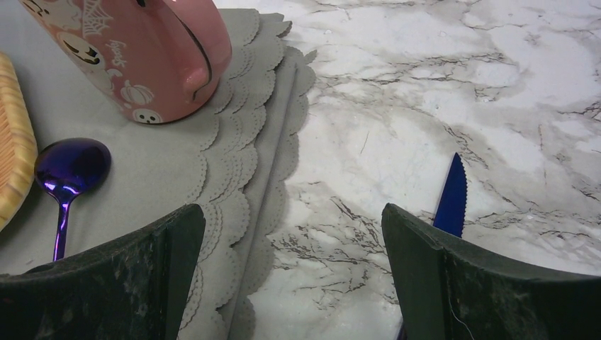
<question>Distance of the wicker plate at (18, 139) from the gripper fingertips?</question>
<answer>0.188 m</answer>
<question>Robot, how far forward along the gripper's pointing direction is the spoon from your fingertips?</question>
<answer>0.052 m</answer>
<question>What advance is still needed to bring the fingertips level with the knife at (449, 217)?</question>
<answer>0.021 m</answer>
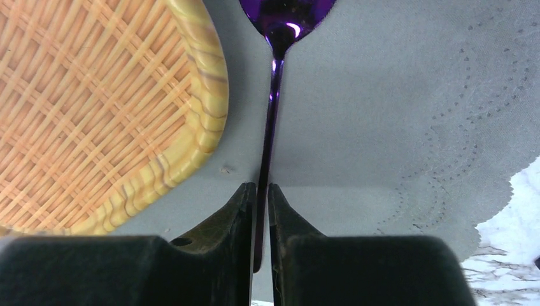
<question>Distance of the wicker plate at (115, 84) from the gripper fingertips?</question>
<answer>0.085 m</answer>
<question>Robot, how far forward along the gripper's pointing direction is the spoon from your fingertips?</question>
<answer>0.025 m</answer>
